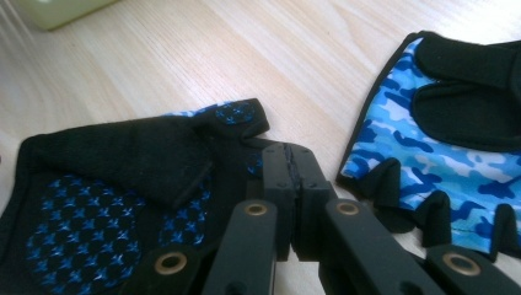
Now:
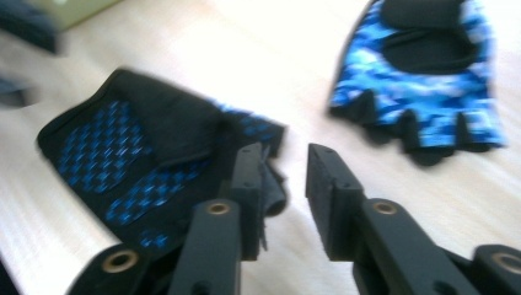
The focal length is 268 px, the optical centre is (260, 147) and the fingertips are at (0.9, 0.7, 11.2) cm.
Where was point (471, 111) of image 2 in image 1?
[520, 204]
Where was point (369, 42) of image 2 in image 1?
[399, 93]
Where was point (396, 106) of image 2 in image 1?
[424, 185]
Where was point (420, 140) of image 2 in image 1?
[452, 236]
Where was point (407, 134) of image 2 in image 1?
[435, 225]
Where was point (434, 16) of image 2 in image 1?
[487, 70]
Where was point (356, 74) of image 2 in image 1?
[378, 135]
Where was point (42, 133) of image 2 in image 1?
out of view
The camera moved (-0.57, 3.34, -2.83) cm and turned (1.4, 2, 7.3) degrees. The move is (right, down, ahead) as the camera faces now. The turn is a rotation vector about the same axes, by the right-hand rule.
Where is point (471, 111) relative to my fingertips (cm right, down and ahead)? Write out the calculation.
In image 1: (520, 204)
Lens distortion: small
Without the rotation = (520, 204) rotated by (-1.4, -2, -7.3) degrees = (509, 177)
Shift in y = 177 - 111 = 66 px
Pixels from centre = 177 - 147 = 30 px
Depth = (focal length · move down - pixels from centre · move ahead) / shift = (268 · 3.34 - 30 · (-2.83)) / 66 = (895.12 - (-84.9)) / 66 = 980.02 / 66 = 14.8 cm
Right of the camera = (x - centre x) · depth / focal length = (471 - 260) · 14.8 / 268 = 11.7 cm
Down from the camera = (y - centre y) · depth / focal length = (111 - 147) · 14.8 / 268 = -2.0 cm
From the fingertips = (right, down, depth) - fingertips = (11.7, -2.0, 14.8) - (0.9, 0.7, 11.2) = (10.8, -2.7, 3.6) cm
Is that point where the fingertips would close? no
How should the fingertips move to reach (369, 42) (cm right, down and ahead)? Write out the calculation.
In image 1: (399, 93)
Lens distortion: small
Without the rotation = (399, 93) rotated by (-1.4, -2, -7.3) degrees = (379, 84)
Shift in y = 84 - 42 = 42 px
Pixels from centre = 84 - 147 = -63 px
Depth = (focal length · move down - pixels from centre · move ahead) / shift = (268 · 3.34 - (-63) · (-2.83)) / 42 = (895.12 - 178.29) / 42 = 716.83 / 42 = 17.1 cm
Right of the camera = (x - centre x) · depth / focal length = (369 - 260) · 17.1 / 268 = 7.0 cm
Down from the camera = (y - centre y) · depth / focal length = (42 - 147) · 17.1 / 268 = -6.7 cm
From the fingertips = (right, down, depth) - fingertips = (7.0, -6.7, 17.1) - (0.9, 0.7, 11.2) = (6.1, -7.4, 5.9) cm
Is that point where the fingertips would close? no
